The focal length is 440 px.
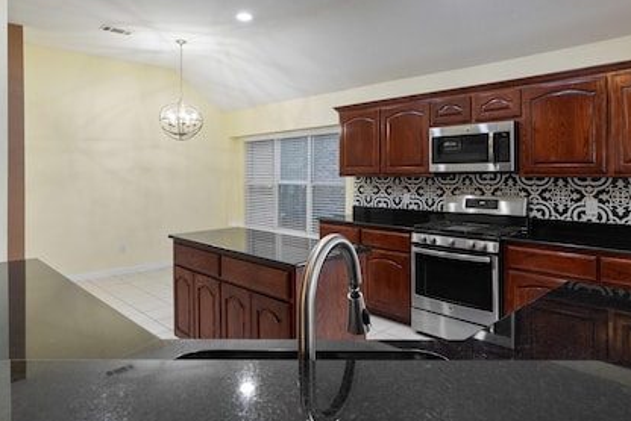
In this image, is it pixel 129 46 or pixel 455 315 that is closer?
pixel 455 315

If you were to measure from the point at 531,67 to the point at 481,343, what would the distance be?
339 centimetres

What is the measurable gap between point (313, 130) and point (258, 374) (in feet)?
17.3

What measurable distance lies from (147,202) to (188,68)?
6.42 feet

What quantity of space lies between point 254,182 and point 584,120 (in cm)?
468

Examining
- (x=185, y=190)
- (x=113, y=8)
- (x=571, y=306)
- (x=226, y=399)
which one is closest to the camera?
(x=226, y=399)

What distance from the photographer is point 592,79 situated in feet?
10.3

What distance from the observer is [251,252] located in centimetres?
275

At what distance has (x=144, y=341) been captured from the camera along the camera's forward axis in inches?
52.7

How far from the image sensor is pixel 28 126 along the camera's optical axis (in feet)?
16.7

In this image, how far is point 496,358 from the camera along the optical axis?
97cm

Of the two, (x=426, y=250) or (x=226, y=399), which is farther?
(x=426, y=250)

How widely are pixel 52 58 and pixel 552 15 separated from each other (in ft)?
17.5

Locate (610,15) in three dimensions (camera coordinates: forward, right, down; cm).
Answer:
(311, 208, -138)

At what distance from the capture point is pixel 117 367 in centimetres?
64

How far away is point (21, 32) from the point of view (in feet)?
14.5

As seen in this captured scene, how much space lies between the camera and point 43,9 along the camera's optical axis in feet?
12.8

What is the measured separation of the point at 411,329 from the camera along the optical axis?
155 inches

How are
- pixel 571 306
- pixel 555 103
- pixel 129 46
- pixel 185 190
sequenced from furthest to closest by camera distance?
pixel 185 190, pixel 129 46, pixel 555 103, pixel 571 306

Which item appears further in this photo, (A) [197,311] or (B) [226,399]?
(A) [197,311]

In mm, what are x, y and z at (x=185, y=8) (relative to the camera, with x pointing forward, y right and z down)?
(3886, -1180, -1840)

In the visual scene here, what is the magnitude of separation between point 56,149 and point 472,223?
15.9 feet

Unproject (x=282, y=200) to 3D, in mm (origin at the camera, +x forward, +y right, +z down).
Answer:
(6433, -484, -156)
